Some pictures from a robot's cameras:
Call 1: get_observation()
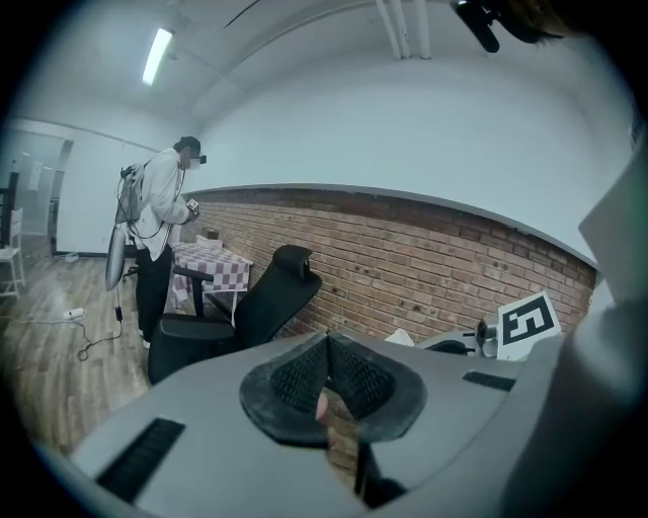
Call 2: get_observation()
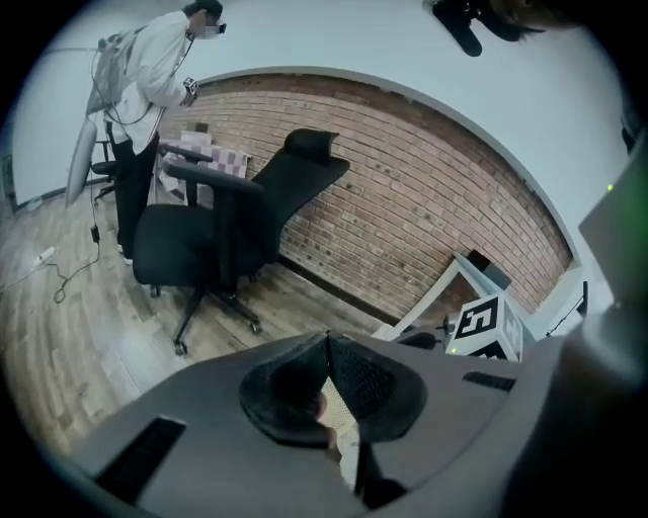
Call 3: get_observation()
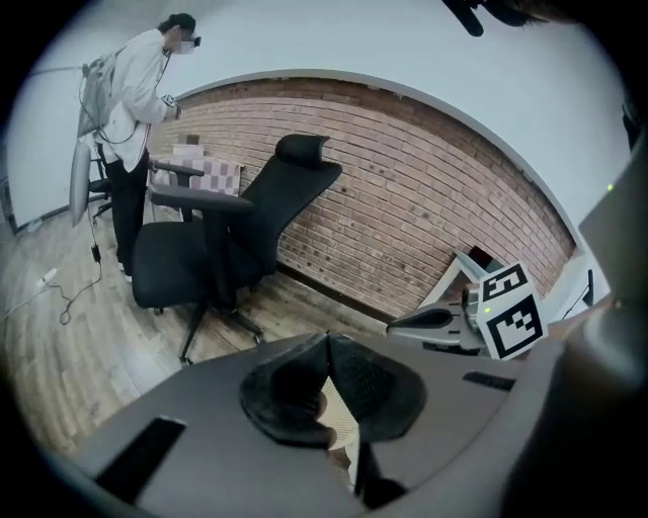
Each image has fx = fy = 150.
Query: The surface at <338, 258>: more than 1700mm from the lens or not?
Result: no
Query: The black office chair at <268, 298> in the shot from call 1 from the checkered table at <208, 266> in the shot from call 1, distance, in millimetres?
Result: around 547mm
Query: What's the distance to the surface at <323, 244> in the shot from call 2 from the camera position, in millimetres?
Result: around 1078mm
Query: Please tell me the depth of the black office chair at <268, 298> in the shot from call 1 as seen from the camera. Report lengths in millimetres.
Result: around 815mm
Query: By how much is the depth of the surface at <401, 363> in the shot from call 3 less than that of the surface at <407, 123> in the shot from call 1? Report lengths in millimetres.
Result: 601mm
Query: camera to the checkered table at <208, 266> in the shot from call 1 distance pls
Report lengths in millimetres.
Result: around 928mm
